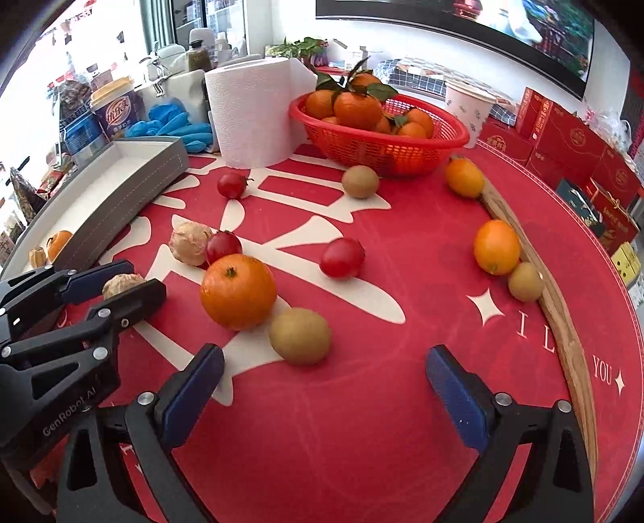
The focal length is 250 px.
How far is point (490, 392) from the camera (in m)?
0.066
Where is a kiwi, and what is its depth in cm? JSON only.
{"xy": [300, 336], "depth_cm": 9.7}
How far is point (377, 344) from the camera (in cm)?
11.7
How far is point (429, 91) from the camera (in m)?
0.997
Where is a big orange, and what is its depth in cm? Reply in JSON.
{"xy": [238, 292], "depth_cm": 10.1}
